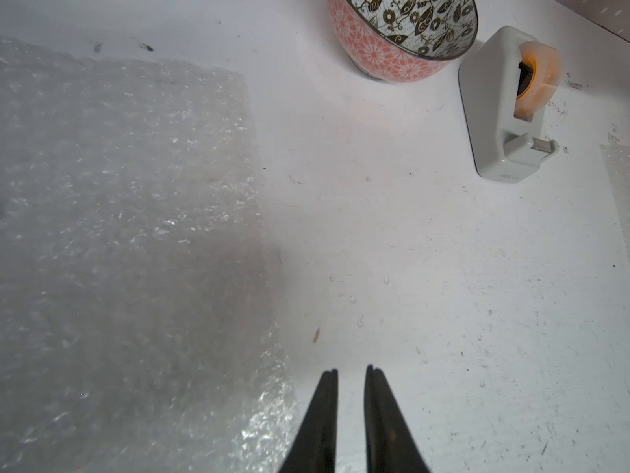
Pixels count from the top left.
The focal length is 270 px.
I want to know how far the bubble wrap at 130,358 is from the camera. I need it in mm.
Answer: 120
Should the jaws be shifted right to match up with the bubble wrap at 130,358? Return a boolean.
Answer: false
